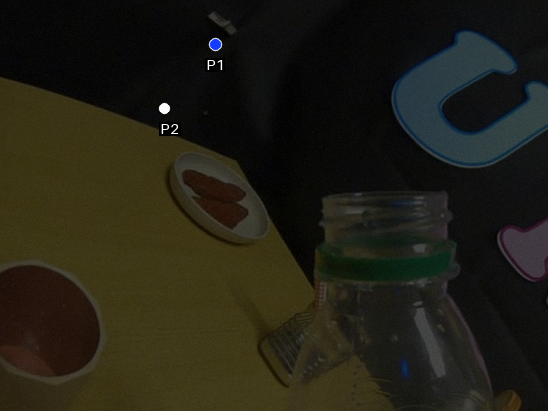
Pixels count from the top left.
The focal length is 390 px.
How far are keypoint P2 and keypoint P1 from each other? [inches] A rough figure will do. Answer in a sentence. As the crow flies, keypoint P2 to keypoint P1 is 9 inches.
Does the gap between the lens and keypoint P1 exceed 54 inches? Nope
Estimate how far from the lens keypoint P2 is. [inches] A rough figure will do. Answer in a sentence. The camera sees keypoint P2 at a depth of 40 inches.
